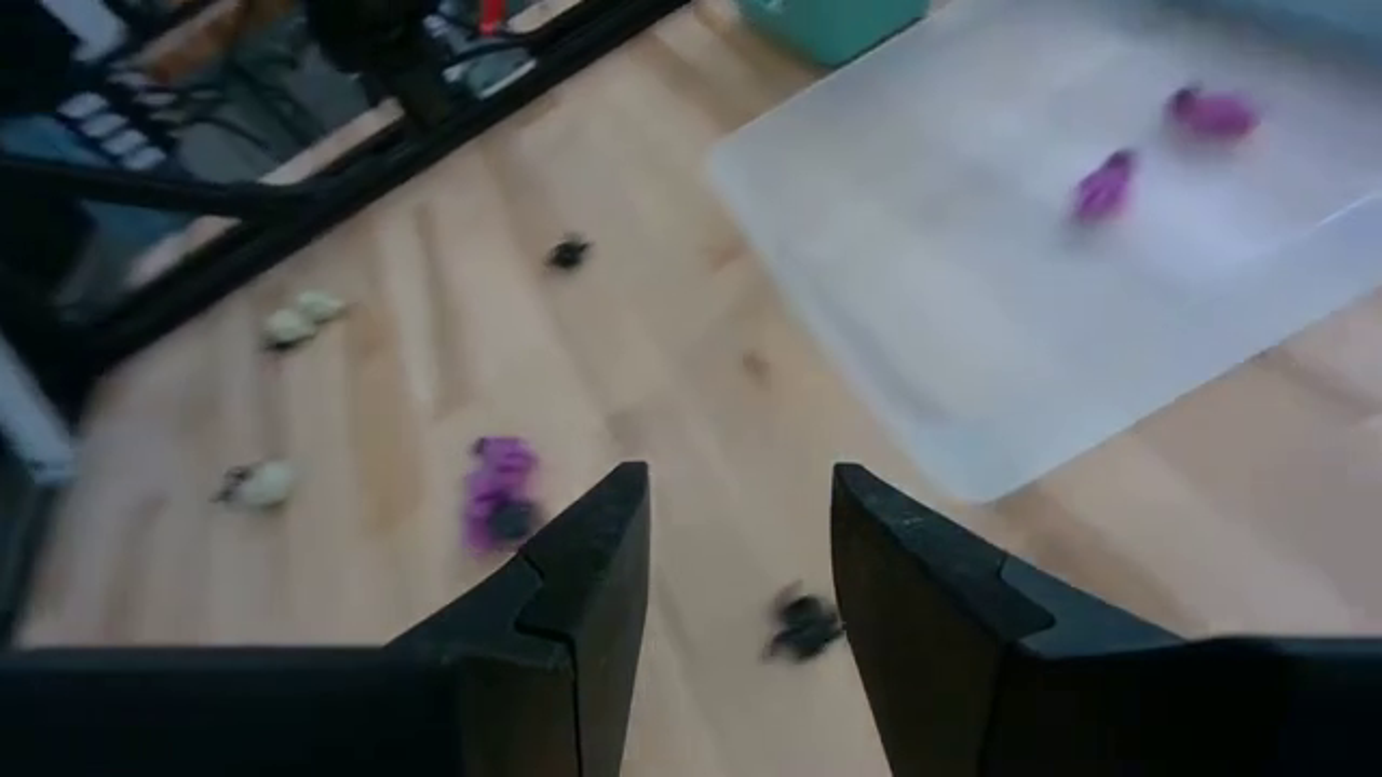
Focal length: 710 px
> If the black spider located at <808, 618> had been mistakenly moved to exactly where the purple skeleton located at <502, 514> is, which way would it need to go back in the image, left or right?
Right
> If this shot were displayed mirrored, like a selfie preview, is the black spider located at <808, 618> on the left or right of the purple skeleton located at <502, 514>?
Left
